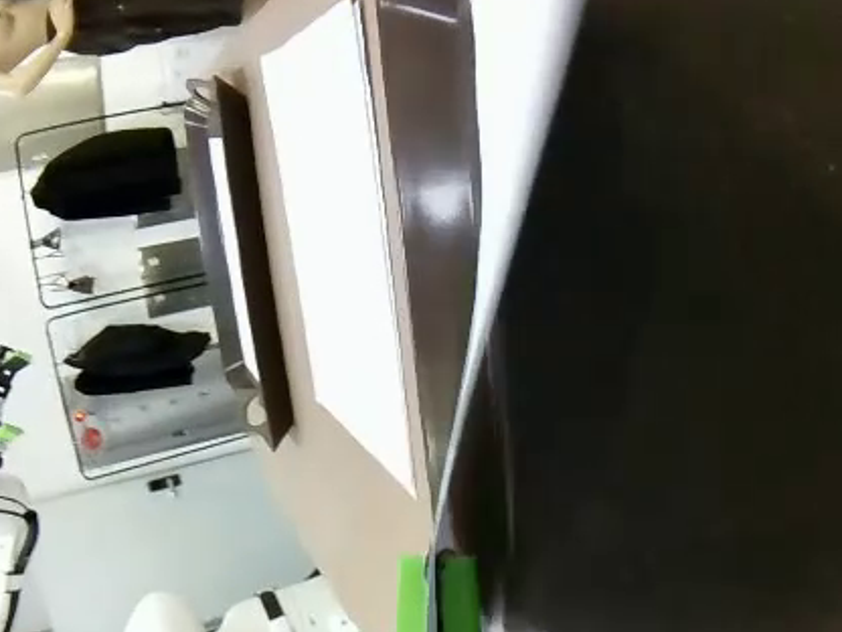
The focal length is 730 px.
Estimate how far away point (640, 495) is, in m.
0.224
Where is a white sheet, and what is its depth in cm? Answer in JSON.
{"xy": [314, 77], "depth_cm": 44.0}
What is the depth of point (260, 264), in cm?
68.3
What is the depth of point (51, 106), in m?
3.551
